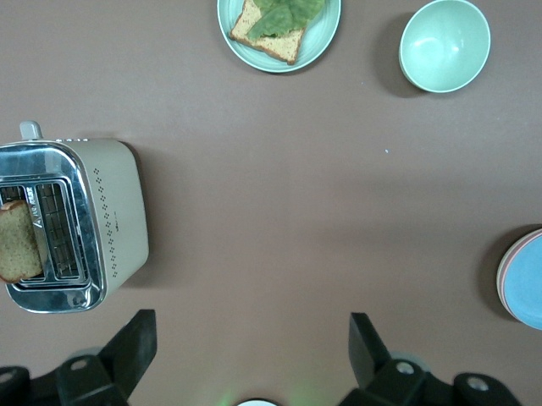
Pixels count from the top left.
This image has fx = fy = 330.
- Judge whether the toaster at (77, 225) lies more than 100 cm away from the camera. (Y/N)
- N
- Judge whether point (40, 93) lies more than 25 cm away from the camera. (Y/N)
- Y
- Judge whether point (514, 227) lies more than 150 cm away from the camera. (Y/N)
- N
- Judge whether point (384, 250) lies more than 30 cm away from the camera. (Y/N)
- Y
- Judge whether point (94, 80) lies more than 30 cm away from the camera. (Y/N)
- Y
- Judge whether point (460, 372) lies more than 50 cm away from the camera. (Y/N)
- Y
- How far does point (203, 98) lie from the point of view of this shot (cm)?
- 57.9 cm
